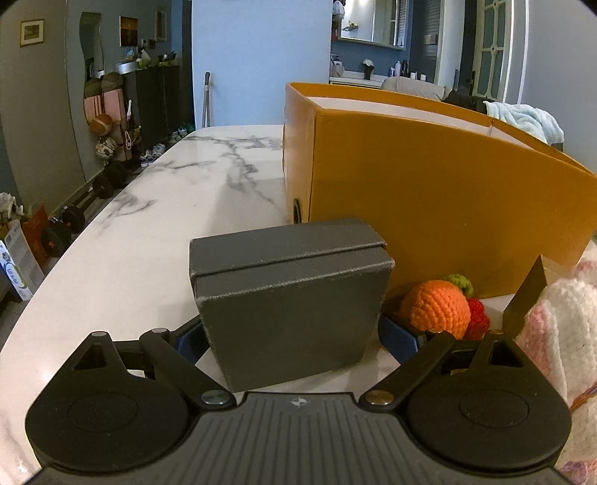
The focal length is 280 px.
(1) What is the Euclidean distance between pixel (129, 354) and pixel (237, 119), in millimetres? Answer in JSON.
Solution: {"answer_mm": 1930}
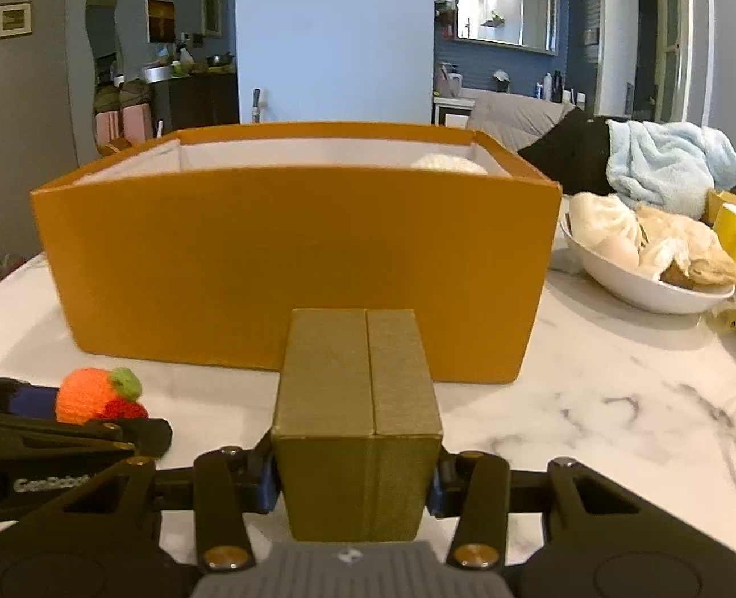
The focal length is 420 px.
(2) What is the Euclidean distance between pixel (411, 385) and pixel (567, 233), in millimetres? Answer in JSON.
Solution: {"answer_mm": 301}
